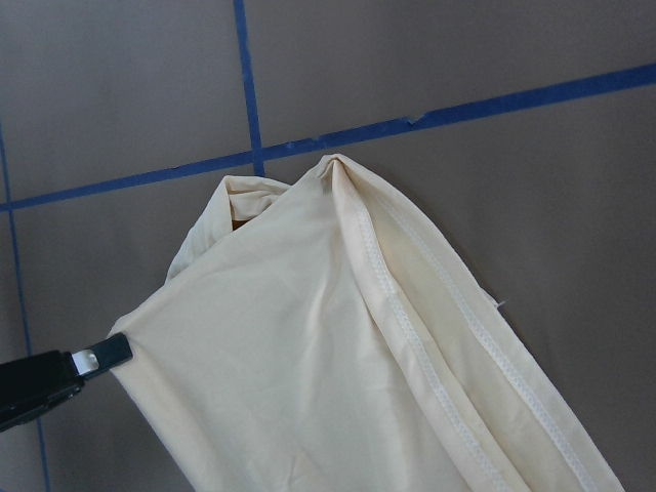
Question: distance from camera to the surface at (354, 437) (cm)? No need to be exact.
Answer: ~32 centimetres

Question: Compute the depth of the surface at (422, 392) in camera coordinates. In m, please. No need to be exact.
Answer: ~0.28 metres

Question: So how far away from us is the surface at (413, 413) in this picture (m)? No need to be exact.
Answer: ~0.30 metres

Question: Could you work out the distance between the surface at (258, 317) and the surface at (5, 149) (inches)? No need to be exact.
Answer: ~17 inches

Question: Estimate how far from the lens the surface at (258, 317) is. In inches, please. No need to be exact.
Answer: ~14 inches

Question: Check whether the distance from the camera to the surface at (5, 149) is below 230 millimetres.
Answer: No

